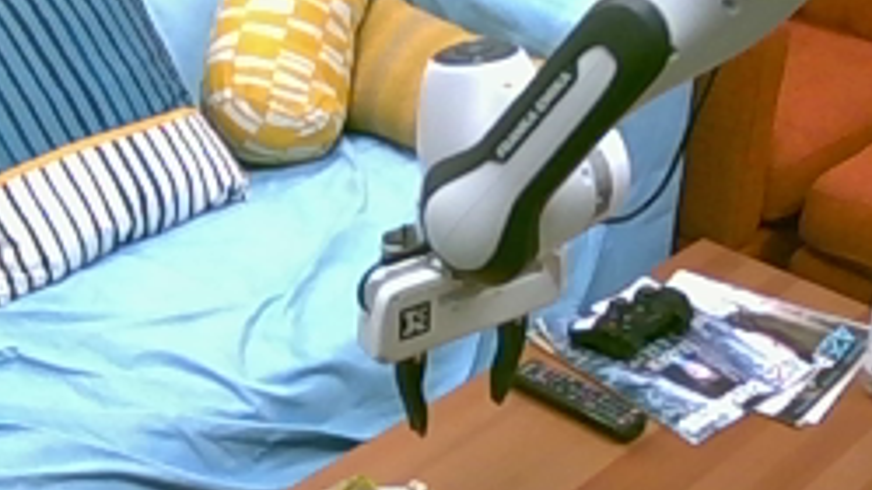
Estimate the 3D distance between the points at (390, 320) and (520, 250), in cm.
19.2
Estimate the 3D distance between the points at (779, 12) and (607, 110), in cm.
11.9
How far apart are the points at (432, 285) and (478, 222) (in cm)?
18.0
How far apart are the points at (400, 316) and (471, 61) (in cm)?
21.6
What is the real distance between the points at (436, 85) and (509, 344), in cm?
27.4
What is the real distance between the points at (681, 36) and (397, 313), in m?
0.365
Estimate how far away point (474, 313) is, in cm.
118.5
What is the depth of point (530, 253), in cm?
98.5
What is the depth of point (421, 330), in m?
1.159
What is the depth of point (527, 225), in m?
0.958
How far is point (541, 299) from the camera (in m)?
1.226
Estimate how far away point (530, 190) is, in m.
0.937
